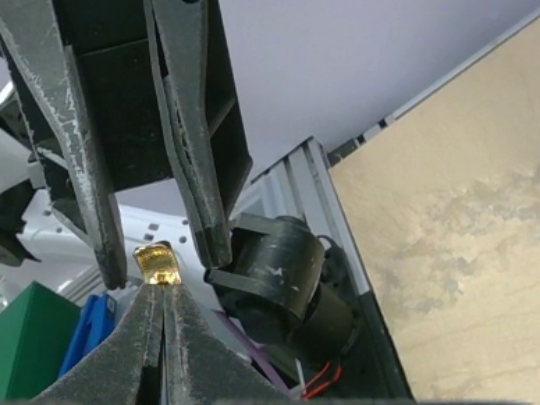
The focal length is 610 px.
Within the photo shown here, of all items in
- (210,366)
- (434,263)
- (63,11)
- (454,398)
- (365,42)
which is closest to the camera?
(210,366)

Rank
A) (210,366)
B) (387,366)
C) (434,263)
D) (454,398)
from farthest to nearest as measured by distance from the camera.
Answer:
(434,263) → (387,366) → (454,398) → (210,366)

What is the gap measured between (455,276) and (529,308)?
0.068m

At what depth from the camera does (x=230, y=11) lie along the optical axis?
25.88 inches

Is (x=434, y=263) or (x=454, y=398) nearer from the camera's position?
(x=454, y=398)

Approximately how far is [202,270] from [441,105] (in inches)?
13.37

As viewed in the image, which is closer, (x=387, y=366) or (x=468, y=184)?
(x=387, y=366)

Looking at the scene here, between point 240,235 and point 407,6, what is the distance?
1.156ft

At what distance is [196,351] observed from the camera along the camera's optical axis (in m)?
0.096

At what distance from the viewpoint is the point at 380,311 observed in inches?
21.58

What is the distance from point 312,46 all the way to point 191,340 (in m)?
0.630

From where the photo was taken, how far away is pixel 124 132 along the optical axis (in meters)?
0.208

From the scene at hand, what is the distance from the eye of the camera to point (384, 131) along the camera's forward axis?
2.284 ft

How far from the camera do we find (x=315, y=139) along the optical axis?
771 millimetres

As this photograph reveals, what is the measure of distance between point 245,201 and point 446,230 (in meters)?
0.296

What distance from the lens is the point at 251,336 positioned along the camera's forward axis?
48.9 cm

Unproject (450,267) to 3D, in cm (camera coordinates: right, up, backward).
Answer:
(14.6, -5.5, -53.1)

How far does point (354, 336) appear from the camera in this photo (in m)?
0.528

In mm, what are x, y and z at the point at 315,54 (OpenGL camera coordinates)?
(47, 164, -702)

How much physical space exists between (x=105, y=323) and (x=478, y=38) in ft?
1.850

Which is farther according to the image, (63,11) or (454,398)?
(454,398)

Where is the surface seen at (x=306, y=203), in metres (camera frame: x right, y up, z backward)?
(0.038, -0.002, -0.704)

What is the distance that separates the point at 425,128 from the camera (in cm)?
65.8
